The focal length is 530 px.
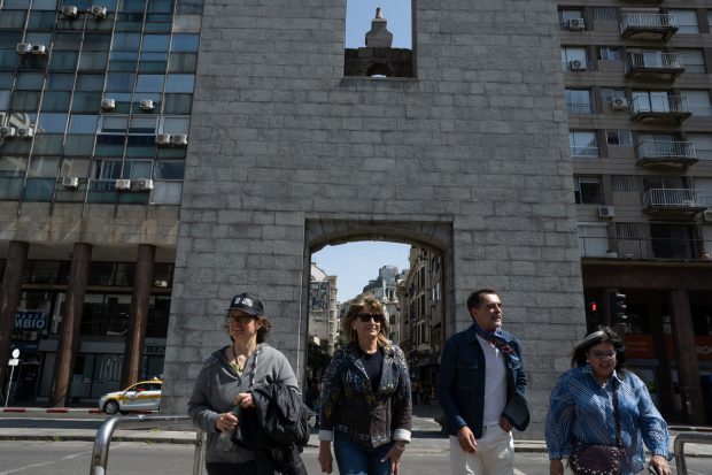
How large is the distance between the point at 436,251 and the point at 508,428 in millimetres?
10894

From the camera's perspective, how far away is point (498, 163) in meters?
13.9

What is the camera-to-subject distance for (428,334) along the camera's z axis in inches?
1857

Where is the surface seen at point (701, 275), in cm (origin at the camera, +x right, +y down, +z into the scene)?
(1616, 177, 2464)

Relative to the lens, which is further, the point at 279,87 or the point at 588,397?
the point at 279,87

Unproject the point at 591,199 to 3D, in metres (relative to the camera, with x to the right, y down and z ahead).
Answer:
(12.04, -1.93, 26.84)

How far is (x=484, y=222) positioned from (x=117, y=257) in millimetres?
23530

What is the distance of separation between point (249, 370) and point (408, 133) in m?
11.3

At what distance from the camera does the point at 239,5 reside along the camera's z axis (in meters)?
15.1

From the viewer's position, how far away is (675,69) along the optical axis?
27328 mm

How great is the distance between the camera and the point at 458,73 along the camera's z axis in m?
14.6

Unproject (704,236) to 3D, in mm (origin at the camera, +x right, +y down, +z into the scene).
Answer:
(17263, -57, 26062)

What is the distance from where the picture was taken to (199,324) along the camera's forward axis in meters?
12.9

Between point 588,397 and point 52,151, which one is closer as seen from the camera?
point 588,397

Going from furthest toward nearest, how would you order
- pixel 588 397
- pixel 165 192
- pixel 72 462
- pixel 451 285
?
pixel 165 192 → pixel 451 285 → pixel 72 462 → pixel 588 397

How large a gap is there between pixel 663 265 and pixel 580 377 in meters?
24.1

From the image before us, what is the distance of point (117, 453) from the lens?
6102 millimetres

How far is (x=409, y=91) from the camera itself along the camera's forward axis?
1448cm

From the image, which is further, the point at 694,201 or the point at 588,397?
the point at 694,201

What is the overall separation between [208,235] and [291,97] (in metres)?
4.37

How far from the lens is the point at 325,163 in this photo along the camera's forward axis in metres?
13.9

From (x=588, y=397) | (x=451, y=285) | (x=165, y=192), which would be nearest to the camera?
(x=588, y=397)

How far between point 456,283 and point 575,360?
9.11 m
